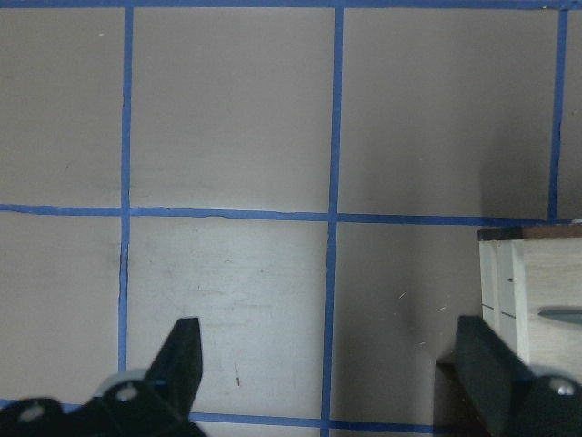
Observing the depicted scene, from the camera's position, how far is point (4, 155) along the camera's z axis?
0.501 meters

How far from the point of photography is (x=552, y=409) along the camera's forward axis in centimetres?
9.5

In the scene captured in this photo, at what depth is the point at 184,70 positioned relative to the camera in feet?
1.614

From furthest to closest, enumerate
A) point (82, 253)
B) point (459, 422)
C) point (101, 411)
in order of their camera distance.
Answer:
point (82, 253)
point (459, 422)
point (101, 411)

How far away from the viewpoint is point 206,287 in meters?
0.484

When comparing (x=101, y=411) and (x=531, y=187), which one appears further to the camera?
(x=531, y=187)

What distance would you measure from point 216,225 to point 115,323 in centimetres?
16.4

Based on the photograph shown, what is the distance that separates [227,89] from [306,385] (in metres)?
0.350

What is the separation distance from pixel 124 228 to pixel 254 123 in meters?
0.196

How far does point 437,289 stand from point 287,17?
0.354 meters

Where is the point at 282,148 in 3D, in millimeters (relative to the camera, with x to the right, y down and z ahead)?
(-15, -79, 484)

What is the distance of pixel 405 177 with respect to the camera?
0.476 meters

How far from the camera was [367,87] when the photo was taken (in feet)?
1.579

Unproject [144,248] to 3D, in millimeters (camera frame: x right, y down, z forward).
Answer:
(-176, 36, 490)

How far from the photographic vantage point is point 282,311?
0.479 meters

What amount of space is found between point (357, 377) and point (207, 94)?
366 millimetres

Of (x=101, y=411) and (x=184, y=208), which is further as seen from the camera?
(x=184, y=208)

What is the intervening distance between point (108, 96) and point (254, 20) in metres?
0.193

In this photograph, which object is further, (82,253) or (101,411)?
(82,253)

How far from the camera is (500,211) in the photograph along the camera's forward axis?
1.538 ft

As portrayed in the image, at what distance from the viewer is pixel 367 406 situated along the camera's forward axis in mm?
470

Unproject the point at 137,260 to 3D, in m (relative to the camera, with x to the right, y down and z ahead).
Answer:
(-0.183, 0.050, 0.490)

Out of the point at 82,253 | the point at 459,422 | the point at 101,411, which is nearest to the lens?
the point at 101,411
